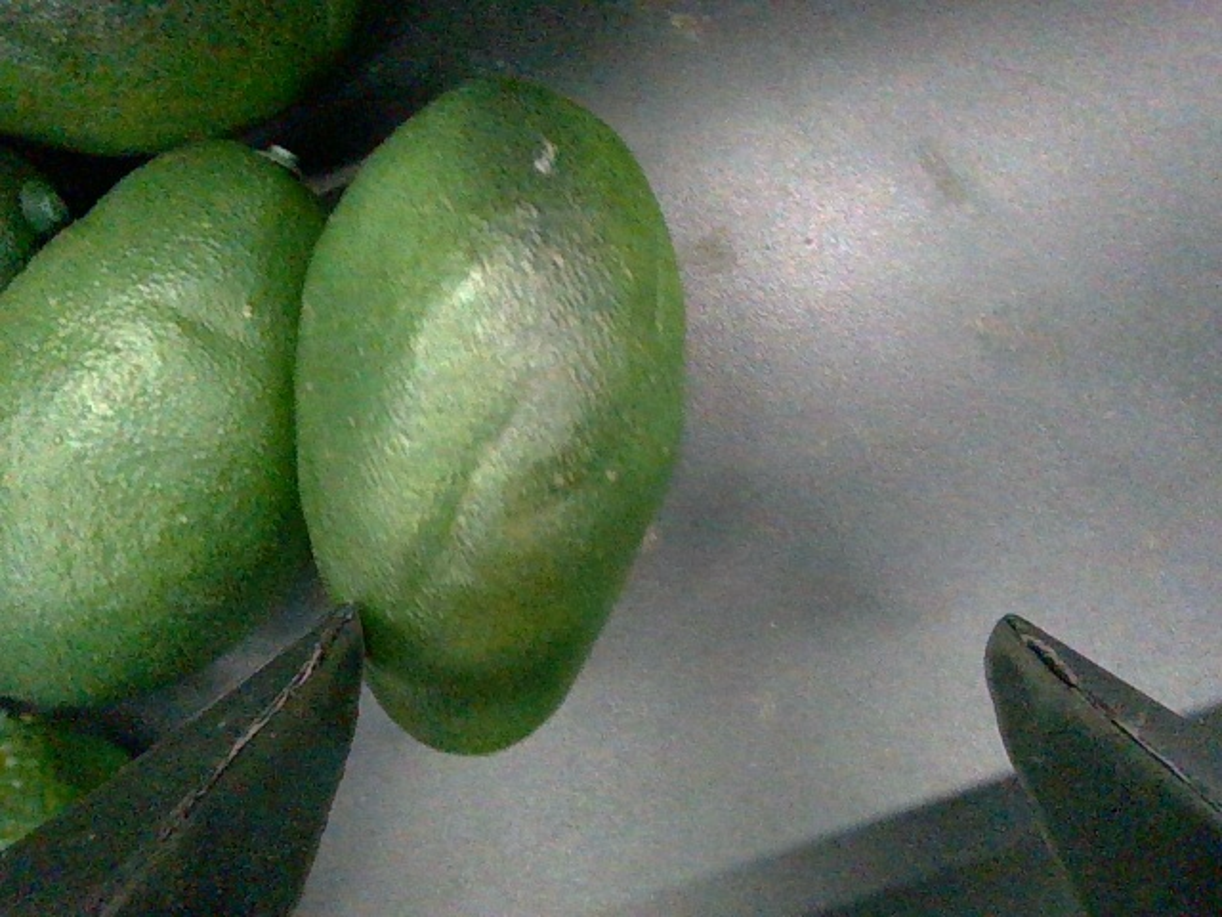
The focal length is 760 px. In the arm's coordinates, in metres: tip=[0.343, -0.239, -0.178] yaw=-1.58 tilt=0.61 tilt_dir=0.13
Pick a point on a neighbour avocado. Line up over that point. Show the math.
Neighbour avocado: at (134, 423)
Spot straight below the gripper: (674, 601)
Gap right in the image ≈ -0.071 m
Gap up in the image ≈ 0.027 m
Image right, in the arm's axes = (cos(yaw), sin(yaw)) = (cos(-1.58), sin(-1.58)) = (-0.009, -1.000)
Image up, in the arm's axes = (-sin(yaw), cos(yaw)) = (1.000, -0.009)
Move = gap right * image right + gap up * image up = -0.071 * (-0.009, -1.000) + 0.027 * (1.000, -0.009) = (0.028, 0.071) m
New position = tip + move = (0.343, -0.239) + (0.028, 0.071) = (0.371, -0.168) m
Distance to move = sqrt(0.028^2 + 0.071^2) = 0.076 m
Lined up already (within 0.02 m)? 0.076 >= 0.02, so no
